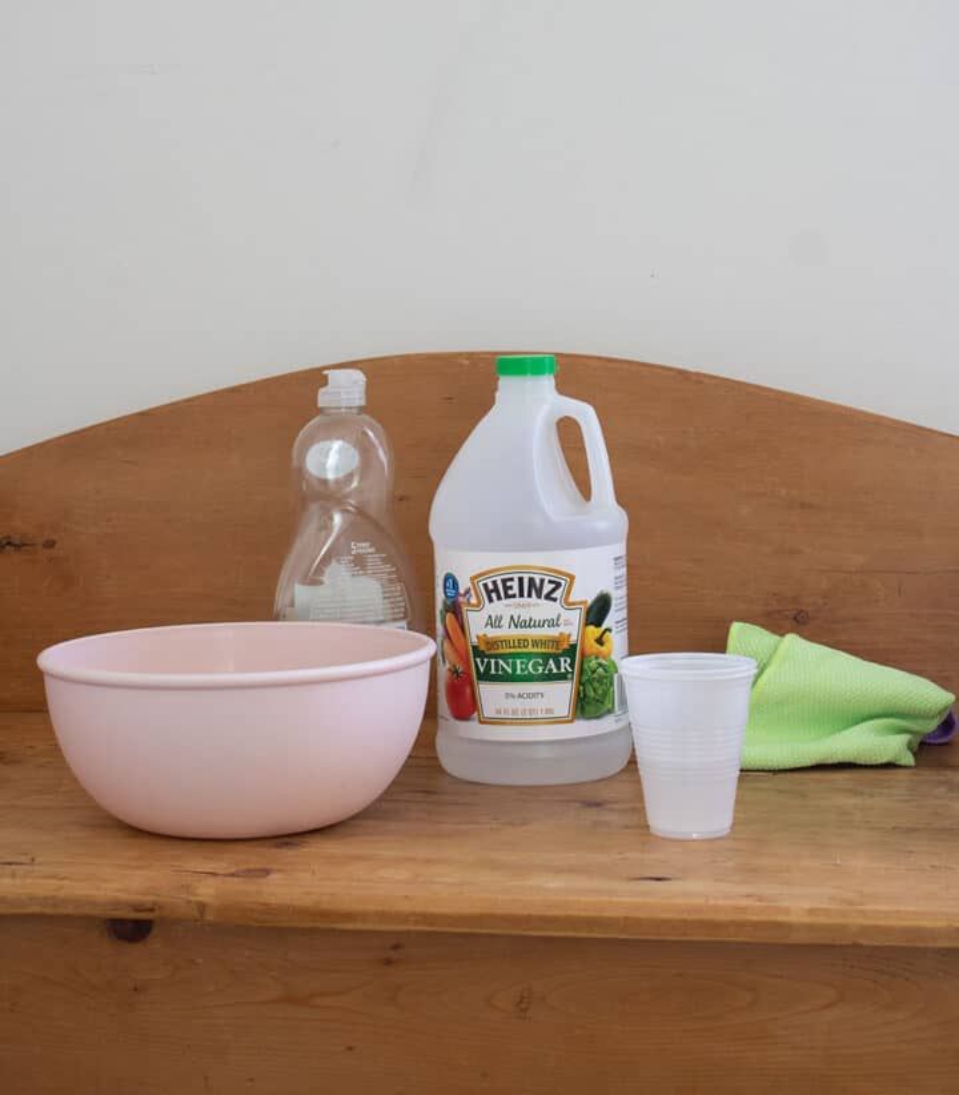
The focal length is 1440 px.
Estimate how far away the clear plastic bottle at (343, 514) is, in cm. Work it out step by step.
Endpoints: (356, 368), (340, 623)
Physical size ≈ 20.0 cm
Size in pixels = sqrt((356 - 340)^2 + (623 - 368)^2) = 256 px
Depth = focal length * physical size / size in pixels = 1440 * 20.0 / 256 = 112.5 cm
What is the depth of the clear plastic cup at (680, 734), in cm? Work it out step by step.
Endpoints: (688, 652), (688, 840)
Physical size ≈ 11.1 cm
Size in pixels = 840 - 652 = 188 px
Depth = focal length * physical size / size in pixels = 1440 * 11.1 / 188 = 85.0 cm
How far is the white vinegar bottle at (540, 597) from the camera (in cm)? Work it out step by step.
Endpoints: (527, 355), (532, 786)
Physical size ≈ 29.9 cm
Size in pixels = sqrt((532 - 527)^2 + (786 - 355)^2) = 431 px
Depth = focal length * physical size / size in pixels = 1440 * 29.9 / 431 = 99.9 cm
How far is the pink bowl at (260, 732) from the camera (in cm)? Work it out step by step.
Endpoints: (47, 710), (425, 710)
Physical size ≈ 22.1 cm
Size in pixels = 425 - 47 = 378 px
Depth = focal length * physical size / size in pixels = 1440 * 22.1 / 378 = 84.2 cm
